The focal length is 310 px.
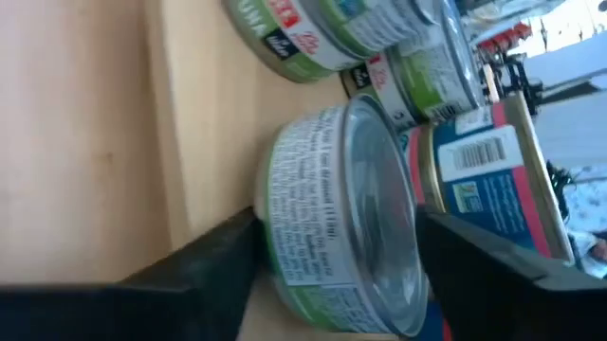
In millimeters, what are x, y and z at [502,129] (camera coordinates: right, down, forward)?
(92, -19, 140)

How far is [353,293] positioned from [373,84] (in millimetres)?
135

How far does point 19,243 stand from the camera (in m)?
0.094

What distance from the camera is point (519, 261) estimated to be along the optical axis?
0.209 ft

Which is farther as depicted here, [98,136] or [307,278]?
[98,136]

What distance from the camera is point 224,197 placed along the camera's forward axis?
0.102 metres

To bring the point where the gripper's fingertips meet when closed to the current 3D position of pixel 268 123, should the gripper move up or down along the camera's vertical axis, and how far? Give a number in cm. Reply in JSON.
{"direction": "up", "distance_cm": 3.8}

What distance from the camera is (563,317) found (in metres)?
0.049

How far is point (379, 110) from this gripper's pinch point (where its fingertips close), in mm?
48

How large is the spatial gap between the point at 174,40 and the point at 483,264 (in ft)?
0.361

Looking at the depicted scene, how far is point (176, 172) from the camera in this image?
0.095m

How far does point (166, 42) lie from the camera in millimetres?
100

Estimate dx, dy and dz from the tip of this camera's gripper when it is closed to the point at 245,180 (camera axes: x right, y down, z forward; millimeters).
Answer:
(-31, -15, 1)

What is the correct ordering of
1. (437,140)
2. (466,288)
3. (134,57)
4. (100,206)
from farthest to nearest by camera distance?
(437,140), (134,57), (100,206), (466,288)

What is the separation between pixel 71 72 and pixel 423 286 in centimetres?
15.4

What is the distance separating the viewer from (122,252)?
0.116 meters

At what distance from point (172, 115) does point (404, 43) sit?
0.437ft

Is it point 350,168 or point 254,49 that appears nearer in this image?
point 350,168

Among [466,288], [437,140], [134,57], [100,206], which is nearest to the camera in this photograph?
[466,288]

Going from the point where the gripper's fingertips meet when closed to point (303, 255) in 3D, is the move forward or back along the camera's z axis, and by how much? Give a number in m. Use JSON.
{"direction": "back", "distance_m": 0.022}

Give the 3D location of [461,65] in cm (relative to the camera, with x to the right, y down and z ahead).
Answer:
(8.5, -5.6, 16.3)

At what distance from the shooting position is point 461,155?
14.6 centimetres

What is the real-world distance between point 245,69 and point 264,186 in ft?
0.179

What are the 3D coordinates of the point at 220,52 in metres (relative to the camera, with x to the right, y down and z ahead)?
(-0.031, -0.045, 0.116)

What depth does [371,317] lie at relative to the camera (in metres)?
0.087

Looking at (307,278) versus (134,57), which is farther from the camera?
(134,57)

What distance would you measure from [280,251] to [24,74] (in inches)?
4.20
